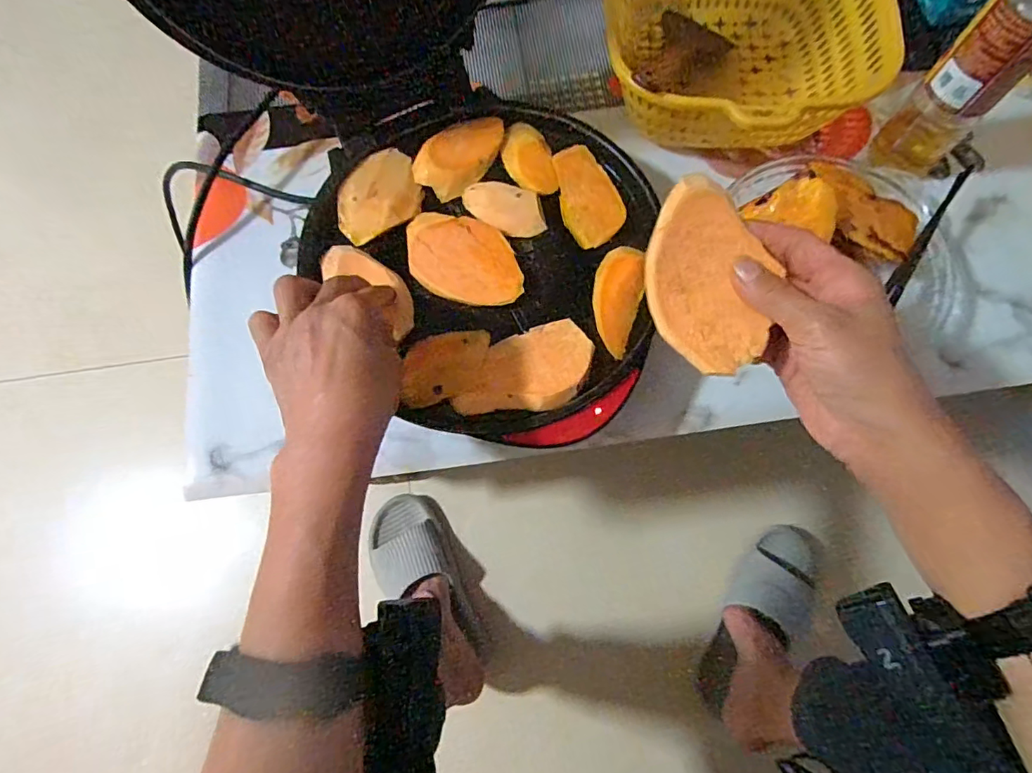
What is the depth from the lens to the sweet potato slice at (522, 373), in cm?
38.1
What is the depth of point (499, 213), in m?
0.418
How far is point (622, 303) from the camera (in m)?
0.386
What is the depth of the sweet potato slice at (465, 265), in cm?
40.3
